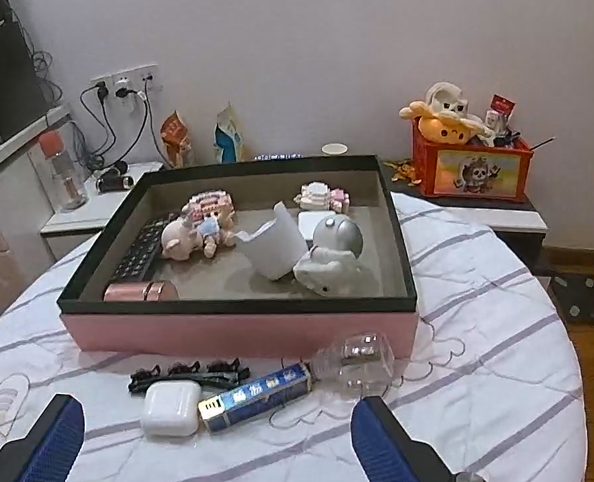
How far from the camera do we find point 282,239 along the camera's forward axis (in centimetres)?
34.7

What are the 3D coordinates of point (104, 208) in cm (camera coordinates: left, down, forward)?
(56.8, -10.9, 112.0)

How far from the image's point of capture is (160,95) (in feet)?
4.01

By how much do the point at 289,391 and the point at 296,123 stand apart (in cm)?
110.2

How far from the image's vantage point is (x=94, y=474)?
8.56 inches

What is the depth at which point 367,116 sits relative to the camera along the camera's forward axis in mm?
1229

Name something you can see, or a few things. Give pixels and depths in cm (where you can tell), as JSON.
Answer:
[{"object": "pink box", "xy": [243, 330], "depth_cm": 28.4}, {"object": "low cabinet", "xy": [475, 203], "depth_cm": 105.9}, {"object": "white earbud case", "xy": [169, 409], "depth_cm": 25.0}, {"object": "orange toy box", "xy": [475, 160], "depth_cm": 101.6}, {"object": "clear bottle", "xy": [359, 361]}, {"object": "blue-gold stick", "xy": [256, 395], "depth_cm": 25.7}]

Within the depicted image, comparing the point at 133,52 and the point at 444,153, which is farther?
the point at 133,52

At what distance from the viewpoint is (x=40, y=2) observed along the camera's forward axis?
3.301ft

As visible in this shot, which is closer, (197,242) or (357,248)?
(357,248)

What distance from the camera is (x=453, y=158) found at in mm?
1021

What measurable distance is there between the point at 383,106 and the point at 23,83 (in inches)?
44.95

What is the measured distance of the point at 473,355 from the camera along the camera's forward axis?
11.29 inches

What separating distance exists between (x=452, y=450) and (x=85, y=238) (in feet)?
3.71

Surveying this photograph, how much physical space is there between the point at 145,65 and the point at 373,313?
1.20m

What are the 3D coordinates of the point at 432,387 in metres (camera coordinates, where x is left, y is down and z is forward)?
(-0.101, 0.100, 0.268)

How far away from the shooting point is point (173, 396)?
258mm

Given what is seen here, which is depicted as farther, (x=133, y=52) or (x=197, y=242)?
(x=133, y=52)
